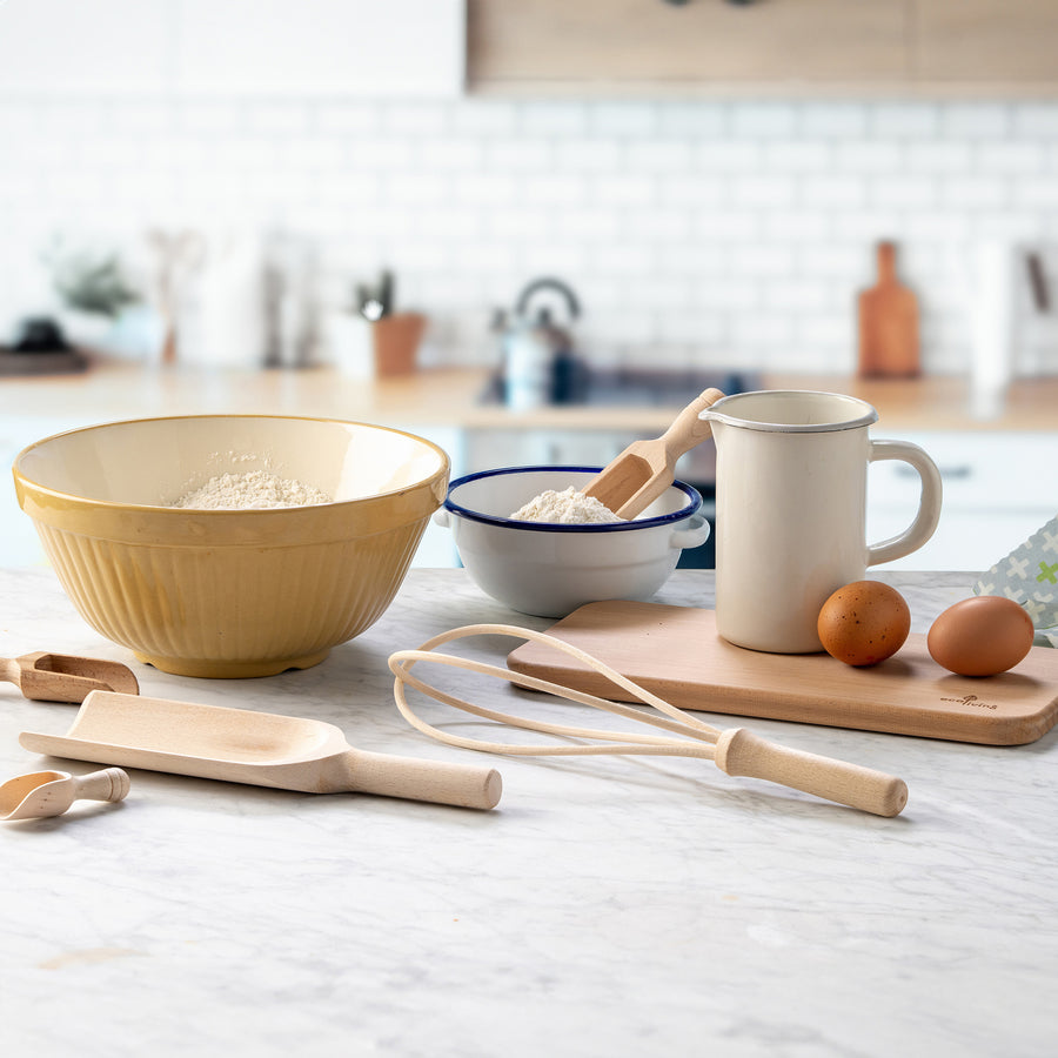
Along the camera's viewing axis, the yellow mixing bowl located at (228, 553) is 1063 millimetres out.
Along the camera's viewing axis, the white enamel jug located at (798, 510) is 1102 millimetres out.
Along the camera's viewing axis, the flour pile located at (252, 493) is 1180 millimetres out.
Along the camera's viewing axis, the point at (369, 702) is 1095 millimetres out.
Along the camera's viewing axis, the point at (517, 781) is 1001 millimetres out.
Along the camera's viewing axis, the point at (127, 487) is 1220 millimetres out.
